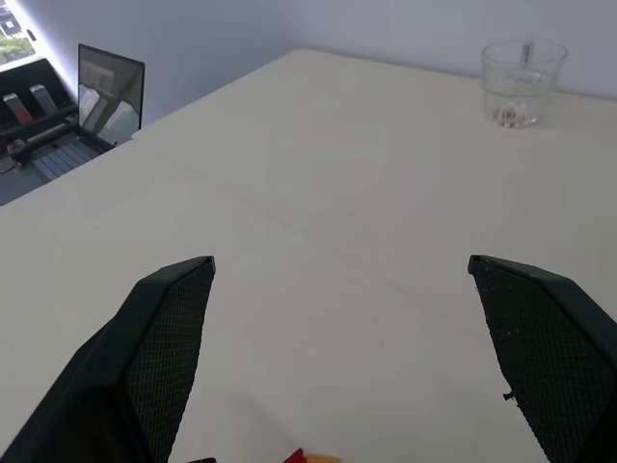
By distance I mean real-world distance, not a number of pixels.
* **point-to-point distance the point at (x=571, y=415)–the point at (x=87, y=282):** 15.7 in.
* **point-to-point distance the point at (x=356, y=247)–the point at (x=546, y=73):** 11.0 in.
* **point-to-point distance the point at (x=370, y=245)–the point at (x=117, y=261):** 10.0 in.
* **the point at (x=546, y=73) distance from viewpoint:** 15.6 in.
